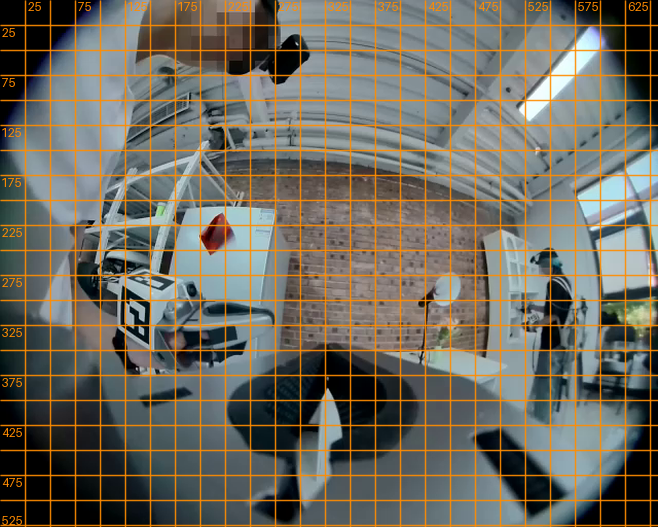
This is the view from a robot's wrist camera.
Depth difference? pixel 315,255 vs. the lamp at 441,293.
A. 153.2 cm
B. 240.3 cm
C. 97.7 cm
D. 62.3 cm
D.
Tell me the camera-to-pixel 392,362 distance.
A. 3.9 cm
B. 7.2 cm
B.
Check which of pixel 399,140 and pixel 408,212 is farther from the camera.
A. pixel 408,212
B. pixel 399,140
A.
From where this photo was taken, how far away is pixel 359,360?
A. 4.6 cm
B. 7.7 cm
B.
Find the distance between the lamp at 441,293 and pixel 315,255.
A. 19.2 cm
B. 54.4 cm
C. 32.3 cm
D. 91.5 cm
D.
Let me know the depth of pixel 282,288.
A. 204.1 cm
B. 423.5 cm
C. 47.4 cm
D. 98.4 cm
D.
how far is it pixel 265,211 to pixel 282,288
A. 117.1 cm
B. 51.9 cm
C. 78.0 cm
B.
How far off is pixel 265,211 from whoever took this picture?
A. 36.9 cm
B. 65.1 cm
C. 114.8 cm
B.
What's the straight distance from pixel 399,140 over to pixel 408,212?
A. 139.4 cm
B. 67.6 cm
B.
